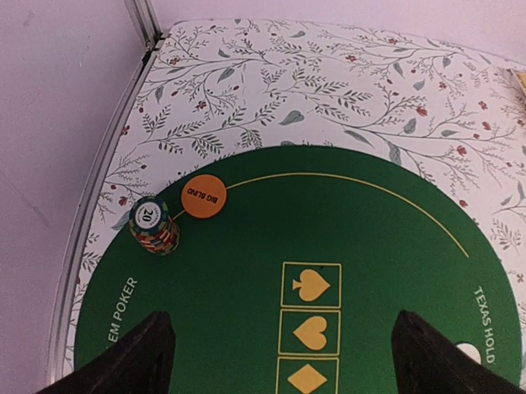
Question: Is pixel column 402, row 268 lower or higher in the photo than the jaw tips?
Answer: Pixel column 402, row 268 is higher in the photo.

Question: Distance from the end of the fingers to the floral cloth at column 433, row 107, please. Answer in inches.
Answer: The floral cloth at column 433, row 107 is 14.7 inches away.

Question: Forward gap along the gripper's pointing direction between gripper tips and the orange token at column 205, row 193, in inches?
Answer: 8.2 inches from the fingertips.

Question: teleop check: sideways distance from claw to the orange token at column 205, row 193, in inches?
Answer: About 3.2 inches to the left, I think.

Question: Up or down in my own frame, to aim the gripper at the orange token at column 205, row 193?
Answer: It's down.

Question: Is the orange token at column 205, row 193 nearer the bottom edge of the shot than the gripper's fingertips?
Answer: No.

